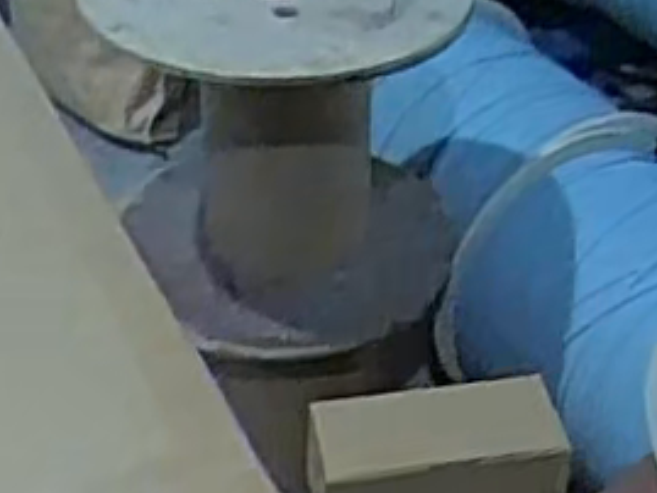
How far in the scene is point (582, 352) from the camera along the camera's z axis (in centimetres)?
129.2

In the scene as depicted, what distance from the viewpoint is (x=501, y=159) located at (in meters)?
1.419

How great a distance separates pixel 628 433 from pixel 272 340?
33.8 centimetres

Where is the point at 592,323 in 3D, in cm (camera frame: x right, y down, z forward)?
(24.8, 7.2, 129.7)

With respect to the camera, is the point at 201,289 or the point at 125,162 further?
the point at 125,162

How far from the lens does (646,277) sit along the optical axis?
1.308 m

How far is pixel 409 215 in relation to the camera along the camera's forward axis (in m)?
1.348

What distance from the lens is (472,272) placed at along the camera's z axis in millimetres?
1361

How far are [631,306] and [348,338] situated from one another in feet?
0.882

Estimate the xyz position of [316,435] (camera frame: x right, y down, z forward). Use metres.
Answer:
(-0.010, 0.158, 1.172)

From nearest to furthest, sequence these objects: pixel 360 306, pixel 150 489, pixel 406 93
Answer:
pixel 150 489
pixel 360 306
pixel 406 93

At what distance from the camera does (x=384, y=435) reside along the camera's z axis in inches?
46.35

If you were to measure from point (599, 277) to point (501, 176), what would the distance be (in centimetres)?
15.6

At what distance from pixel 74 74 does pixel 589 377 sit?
0.972 metres

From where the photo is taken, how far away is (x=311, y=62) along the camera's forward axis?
108.5 cm

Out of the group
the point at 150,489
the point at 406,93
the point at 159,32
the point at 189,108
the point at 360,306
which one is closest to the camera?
the point at 150,489

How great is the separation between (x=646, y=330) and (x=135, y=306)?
31.94 inches

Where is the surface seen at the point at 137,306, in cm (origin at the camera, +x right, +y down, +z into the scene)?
(-7.9, 2.5, 58.3)

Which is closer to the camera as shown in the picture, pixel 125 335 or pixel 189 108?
pixel 125 335

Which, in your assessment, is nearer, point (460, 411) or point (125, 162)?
point (460, 411)

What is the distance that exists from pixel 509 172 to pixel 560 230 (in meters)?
0.082

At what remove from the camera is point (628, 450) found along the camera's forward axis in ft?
4.176

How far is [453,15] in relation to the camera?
116.9 centimetres
